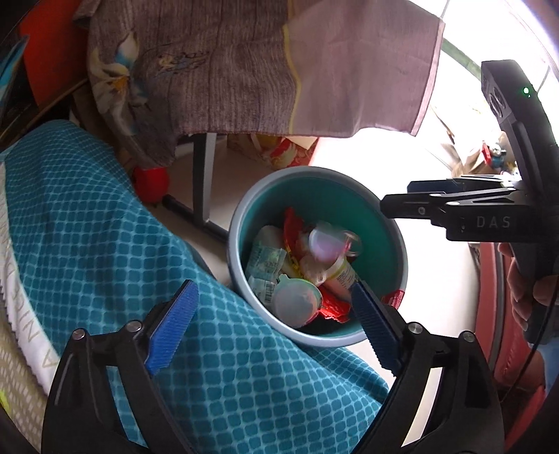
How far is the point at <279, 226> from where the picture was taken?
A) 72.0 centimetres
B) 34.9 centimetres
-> B)
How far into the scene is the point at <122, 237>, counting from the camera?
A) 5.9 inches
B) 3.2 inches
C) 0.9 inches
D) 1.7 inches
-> A)
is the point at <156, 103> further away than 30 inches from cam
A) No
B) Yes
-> A)
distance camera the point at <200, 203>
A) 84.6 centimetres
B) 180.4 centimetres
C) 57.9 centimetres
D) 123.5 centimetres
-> C)
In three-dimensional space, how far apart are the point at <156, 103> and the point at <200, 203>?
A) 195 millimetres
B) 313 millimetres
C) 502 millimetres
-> B)
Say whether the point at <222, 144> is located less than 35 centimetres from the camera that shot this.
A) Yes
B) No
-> B)
